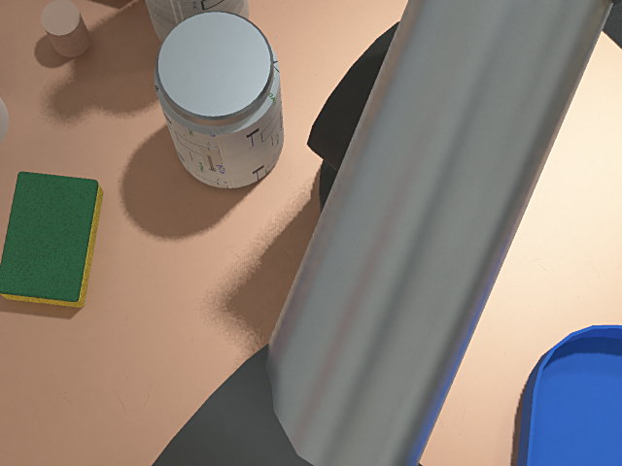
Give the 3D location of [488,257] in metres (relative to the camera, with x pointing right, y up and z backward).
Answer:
(0.074, -0.010, -0.475)

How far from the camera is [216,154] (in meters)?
0.776

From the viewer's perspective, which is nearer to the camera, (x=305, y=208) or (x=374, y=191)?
(x=374, y=191)

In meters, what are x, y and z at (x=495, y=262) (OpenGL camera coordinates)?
(0.077, -0.012, -0.479)

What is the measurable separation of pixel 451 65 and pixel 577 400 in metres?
0.422

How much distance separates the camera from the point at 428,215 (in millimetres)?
460

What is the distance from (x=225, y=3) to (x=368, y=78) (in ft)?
0.569

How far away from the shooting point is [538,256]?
2.765 ft

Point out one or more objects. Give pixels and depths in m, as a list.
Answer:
- jar (221,98): 0.722 m

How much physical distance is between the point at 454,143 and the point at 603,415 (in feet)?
1.367

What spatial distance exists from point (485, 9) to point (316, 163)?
414 millimetres

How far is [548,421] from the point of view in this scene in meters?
0.809

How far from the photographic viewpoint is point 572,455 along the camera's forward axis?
2.634 feet

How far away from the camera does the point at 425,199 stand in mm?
460

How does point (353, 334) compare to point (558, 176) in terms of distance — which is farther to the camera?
point (558, 176)

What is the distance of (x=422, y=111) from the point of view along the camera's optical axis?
0.462m

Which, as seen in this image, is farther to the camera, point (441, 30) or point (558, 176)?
point (558, 176)

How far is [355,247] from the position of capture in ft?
1.539
